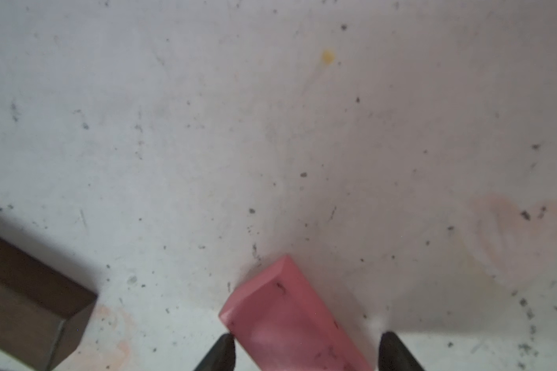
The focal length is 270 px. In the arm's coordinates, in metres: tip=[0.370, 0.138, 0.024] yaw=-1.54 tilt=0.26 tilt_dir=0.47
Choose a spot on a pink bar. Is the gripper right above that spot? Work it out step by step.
Pink bar: pixel (277, 316)
Where the gripper would land: (304, 349)
Offset right in the picture ≈ -0.009 m
Offset up in the picture ≈ 0.014 m
Picture right, in the arm's axes = (cos(yaw), sin(yaw)) = (cos(-1.54), sin(-1.54)) = (0.031, -1.000)
Picture up, in the arm's axes = (-sin(yaw), cos(yaw)) = (1.000, 0.031)
Move = offset right × picture right + offset up × picture up = -0.009 × (0.031, -1.000) + 0.014 × (1.000, 0.031) = (0.014, 0.009) m
Target = tip + move = (0.370, 0.138) + (0.014, 0.009) = (0.384, 0.147) m
Distance to move = √(0.014² + 0.009²) = 0.017 m
Lined up (within 0.02 m)? 0.017 < 0.02, so yes
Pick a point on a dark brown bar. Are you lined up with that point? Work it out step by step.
Dark brown bar: pixel (3, 295)
Where the gripper would land: (304, 349)
Offset right in the picture ≈ -0.110 m
Offset up in the picture ≈ 0.017 m
Picture right, in the arm's axes = (cos(yaw), sin(yaw)) = (cos(-1.54), sin(-1.54)) = (0.031, -1.000)
Picture up, in the arm's axes = (-sin(yaw), cos(yaw)) = (1.000, 0.031)
Move = offset right × picture right + offset up × picture up = -0.110 × (0.031, -1.000) + 0.017 × (1.000, 0.031) = (0.014, 0.111) m
Target = tip + move = (0.370, 0.138) + (0.014, 0.111) = (0.384, 0.249) m
Distance to move = √(0.014² + 0.111²) = 0.112 m
Lined up (within 0.02 m)? 0.112 ≥ 0.02, so no
